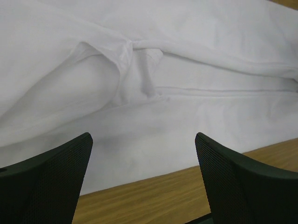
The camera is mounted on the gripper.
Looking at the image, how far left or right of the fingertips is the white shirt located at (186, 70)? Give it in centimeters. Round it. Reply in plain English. Estimate: 5 cm to the right.
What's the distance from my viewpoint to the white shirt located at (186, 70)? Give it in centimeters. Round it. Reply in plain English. Roughly 23 cm.
